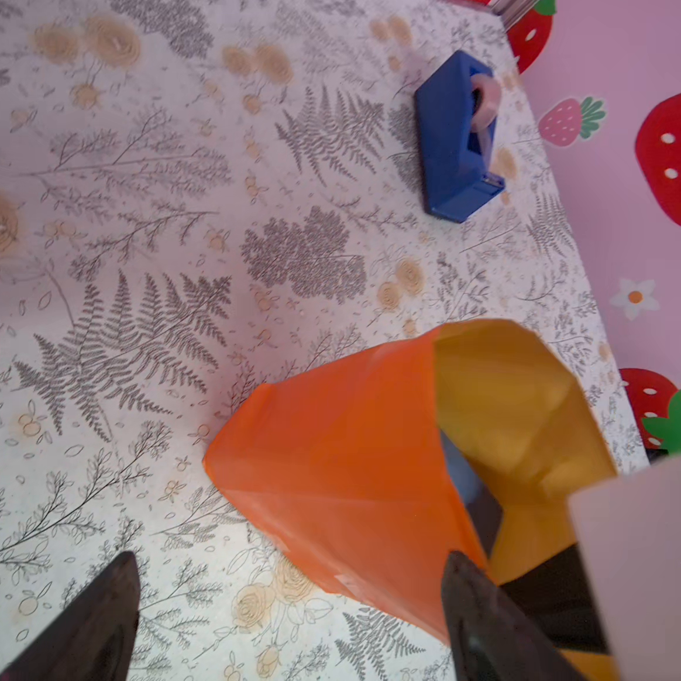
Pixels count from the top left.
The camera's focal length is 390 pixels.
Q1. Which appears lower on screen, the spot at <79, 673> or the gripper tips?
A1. In the photo, the spot at <79, 673> appears lower than the gripper tips.

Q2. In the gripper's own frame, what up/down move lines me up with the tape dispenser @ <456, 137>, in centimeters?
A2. Move 8.2 cm up.

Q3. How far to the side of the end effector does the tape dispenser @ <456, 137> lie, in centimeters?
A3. About 17.0 cm right.

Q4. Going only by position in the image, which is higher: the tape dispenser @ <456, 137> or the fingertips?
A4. In the image, the tape dispenser @ <456, 137> appears higher than the fingertips.

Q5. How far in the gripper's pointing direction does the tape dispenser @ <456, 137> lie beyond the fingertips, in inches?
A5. 15.7 in.

